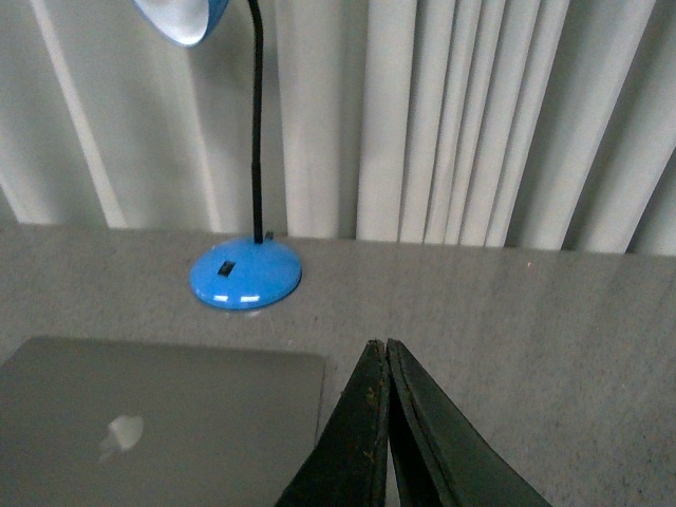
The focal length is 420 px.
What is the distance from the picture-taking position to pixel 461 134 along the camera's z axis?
511 millimetres

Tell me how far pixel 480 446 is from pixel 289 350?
376 mm

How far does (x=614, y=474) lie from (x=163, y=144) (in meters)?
0.633

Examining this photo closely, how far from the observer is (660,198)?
0.554m

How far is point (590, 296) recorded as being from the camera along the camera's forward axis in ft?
1.668

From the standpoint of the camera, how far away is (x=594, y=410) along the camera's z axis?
0.372m

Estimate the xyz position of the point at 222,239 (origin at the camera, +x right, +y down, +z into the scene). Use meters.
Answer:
(-0.170, -0.028, 0.613)

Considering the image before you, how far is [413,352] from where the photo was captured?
43.1 cm

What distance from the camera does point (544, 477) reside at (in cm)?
32.1

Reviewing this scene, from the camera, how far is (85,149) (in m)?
0.569

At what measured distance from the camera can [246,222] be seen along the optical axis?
635 mm

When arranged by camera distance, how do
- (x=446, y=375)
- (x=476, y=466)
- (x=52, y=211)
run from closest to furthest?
1. (x=476, y=466)
2. (x=446, y=375)
3. (x=52, y=211)

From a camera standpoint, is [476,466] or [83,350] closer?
[476,466]

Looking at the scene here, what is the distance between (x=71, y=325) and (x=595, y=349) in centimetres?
56.3

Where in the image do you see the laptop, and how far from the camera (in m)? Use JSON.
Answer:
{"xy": [160, 421], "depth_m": 0.351}

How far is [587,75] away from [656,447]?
386 millimetres

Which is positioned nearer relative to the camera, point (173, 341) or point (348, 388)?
point (348, 388)

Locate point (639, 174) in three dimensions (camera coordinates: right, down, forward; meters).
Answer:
(0.379, -0.106, 0.525)
